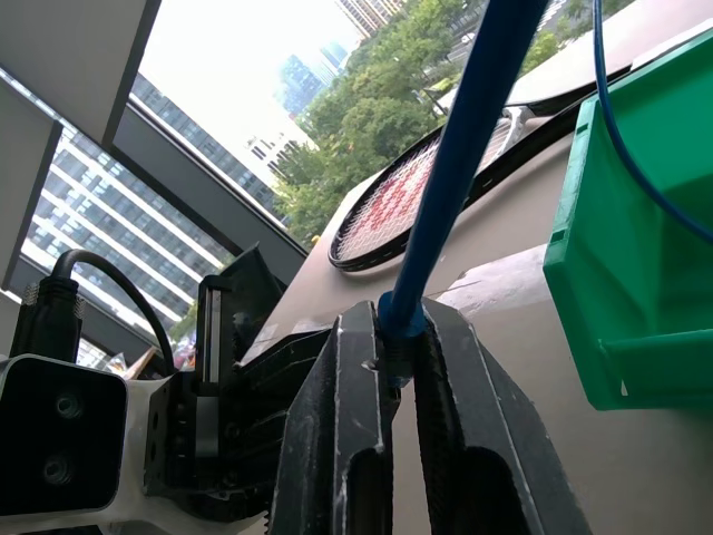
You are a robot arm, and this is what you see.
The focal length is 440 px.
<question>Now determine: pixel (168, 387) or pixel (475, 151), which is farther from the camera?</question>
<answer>Pixel (168, 387).</answer>
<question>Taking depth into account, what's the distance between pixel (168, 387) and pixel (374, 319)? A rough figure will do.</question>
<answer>Around 0.11 m.</answer>
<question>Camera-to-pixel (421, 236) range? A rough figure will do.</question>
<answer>Around 0.07 m.</answer>
